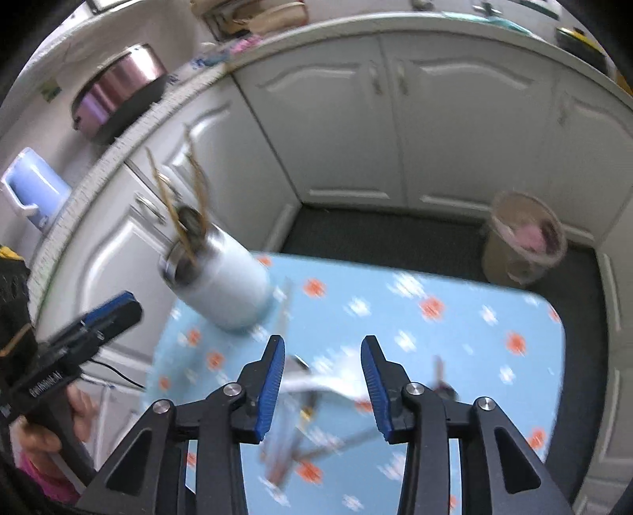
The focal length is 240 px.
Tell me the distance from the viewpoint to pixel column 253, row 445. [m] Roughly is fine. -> Roughly 0.24 meters from the viewpoint.
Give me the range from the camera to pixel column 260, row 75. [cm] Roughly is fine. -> About 52 centimeters from the camera.
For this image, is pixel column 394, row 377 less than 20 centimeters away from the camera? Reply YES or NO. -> YES
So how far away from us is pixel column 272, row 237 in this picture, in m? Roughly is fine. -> About 0.92 meters.
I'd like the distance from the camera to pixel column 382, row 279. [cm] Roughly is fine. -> Maybe 29 centimeters.
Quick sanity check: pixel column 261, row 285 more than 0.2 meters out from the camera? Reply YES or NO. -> YES
